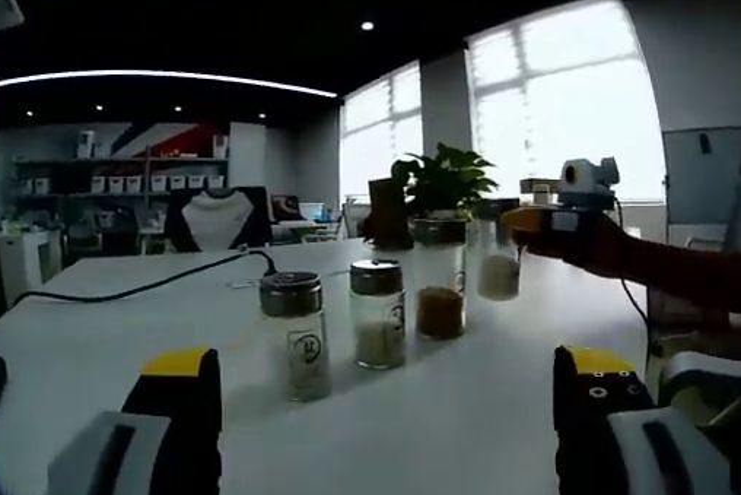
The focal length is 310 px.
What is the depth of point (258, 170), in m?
4.939
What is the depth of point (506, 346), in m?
0.259
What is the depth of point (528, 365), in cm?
21.6
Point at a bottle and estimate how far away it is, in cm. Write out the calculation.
Pixel: (377, 292)
Edge pixels: (350, 315), (403, 313)
Span in the image = sqrt((403 - 350)^2 + (315 - 313)^2) = 53 px
Actual span: about 4.2 cm
Depth = focal length * actual span / span in the image = 310 * 4.2 / 53 = 24.6 cm
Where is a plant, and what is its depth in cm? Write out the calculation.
Pixel: (448, 181)
Edge pixels: (405, 192), (492, 163)
Span in the image = sqrt((492 - 405)^2 + (192 - 163)^2) = 92 px
Actual span: about 32.4 cm
Depth = focal length * actual span / span in the image = 310 * 32.4 / 92 = 109.2 cm
